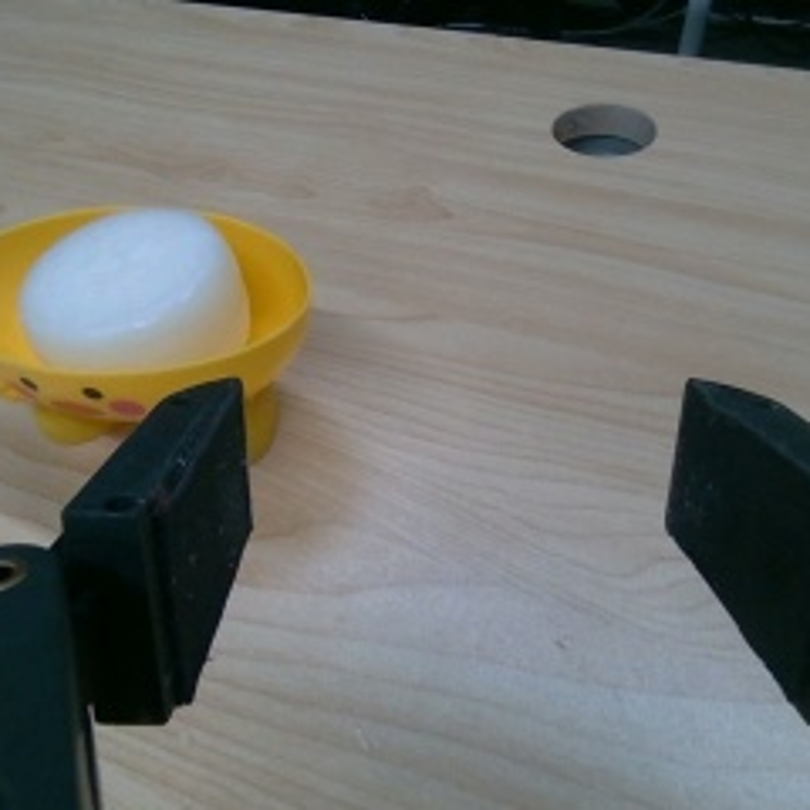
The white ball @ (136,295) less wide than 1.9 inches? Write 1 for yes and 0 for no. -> 0
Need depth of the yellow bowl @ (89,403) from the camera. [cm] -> 21.0 centimetres
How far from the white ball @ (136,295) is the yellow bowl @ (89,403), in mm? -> 34 millimetres
